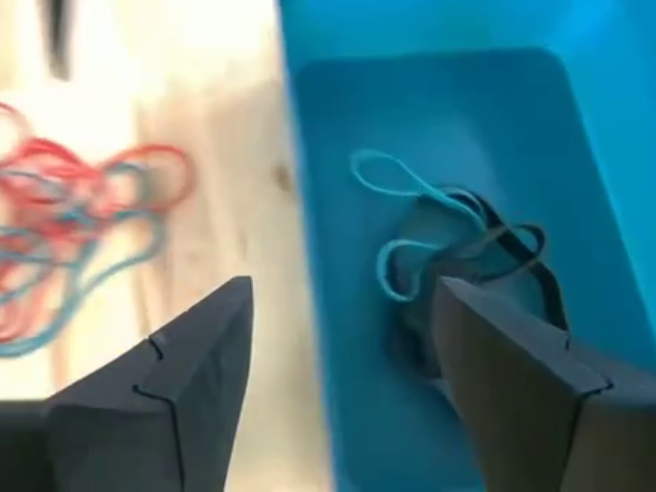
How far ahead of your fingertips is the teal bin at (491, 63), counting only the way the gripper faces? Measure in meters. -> 0.215 m
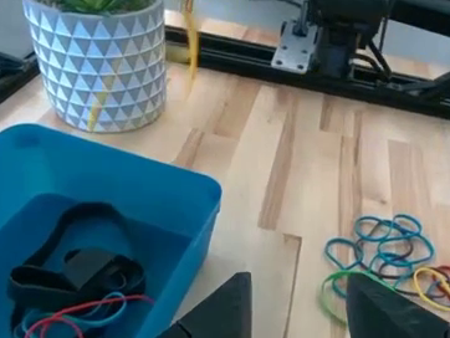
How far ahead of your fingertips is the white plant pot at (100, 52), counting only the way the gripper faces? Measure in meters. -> 0.306 m
